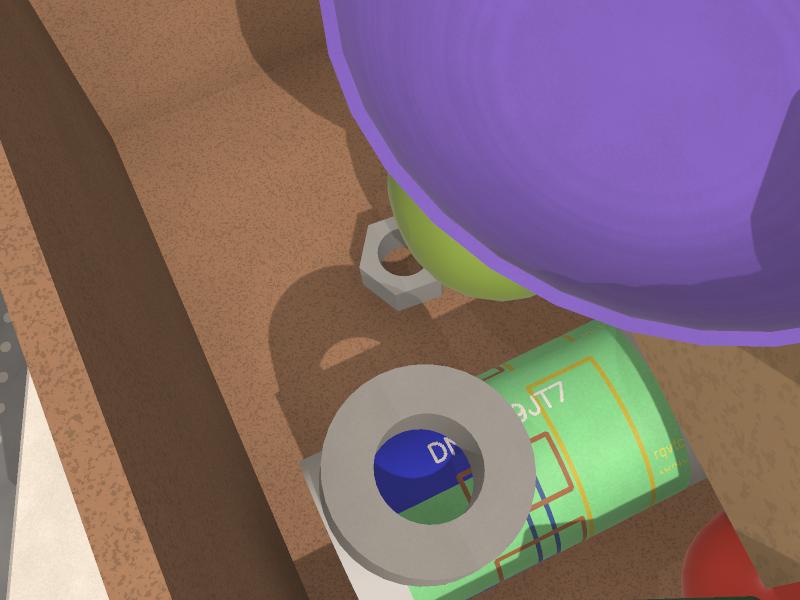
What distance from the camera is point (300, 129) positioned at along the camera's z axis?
43.4 cm

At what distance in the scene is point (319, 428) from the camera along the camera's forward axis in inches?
15.10

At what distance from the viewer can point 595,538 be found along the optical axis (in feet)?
1.19

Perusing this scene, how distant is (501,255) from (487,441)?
0.10 m

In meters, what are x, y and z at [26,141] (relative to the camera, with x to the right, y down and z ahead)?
(-0.078, -0.033, 0.211)

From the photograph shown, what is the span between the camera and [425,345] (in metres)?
0.39

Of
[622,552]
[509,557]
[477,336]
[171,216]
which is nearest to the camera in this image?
[509,557]

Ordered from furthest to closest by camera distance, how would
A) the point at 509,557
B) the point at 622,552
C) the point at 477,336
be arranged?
the point at 477,336 > the point at 622,552 > the point at 509,557

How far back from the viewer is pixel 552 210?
0.24m

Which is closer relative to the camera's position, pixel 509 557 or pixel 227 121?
pixel 509 557

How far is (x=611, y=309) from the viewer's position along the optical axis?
0.653 ft

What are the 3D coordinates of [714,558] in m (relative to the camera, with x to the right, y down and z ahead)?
(0.097, 0.080, 0.310)

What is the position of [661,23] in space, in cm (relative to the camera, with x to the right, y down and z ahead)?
(6.7, -7.1, 25.9)

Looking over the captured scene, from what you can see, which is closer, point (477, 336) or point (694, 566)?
point (694, 566)

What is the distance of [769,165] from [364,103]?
10.6 centimetres

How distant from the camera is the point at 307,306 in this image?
40.3cm

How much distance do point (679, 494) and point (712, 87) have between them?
0.17m

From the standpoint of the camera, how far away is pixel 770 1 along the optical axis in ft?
0.86

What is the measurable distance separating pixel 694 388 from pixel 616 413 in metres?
0.03

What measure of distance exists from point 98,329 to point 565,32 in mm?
140

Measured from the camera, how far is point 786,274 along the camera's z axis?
225 millimetres

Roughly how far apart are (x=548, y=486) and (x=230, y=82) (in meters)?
0.23
